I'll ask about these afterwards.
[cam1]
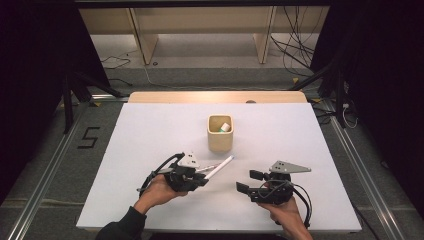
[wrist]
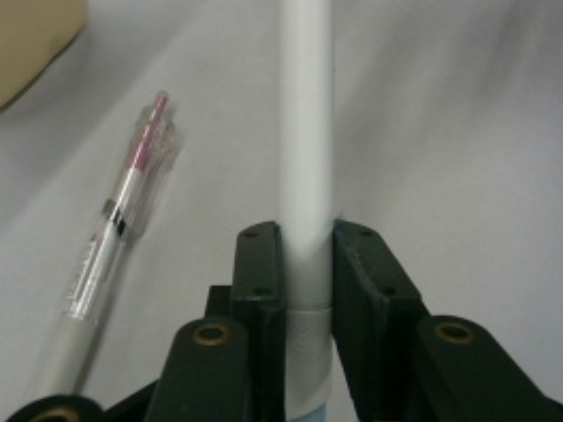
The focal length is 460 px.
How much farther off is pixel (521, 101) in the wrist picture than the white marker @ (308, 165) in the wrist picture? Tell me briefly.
The gap is 0.135 metres.
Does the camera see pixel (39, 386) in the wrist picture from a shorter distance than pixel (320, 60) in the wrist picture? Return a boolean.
false
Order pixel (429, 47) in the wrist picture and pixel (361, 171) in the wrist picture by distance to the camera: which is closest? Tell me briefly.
Closer: pixel (361, 171) in the wrist picture
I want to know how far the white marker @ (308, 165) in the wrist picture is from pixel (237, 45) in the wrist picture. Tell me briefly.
0.151 metres or so.
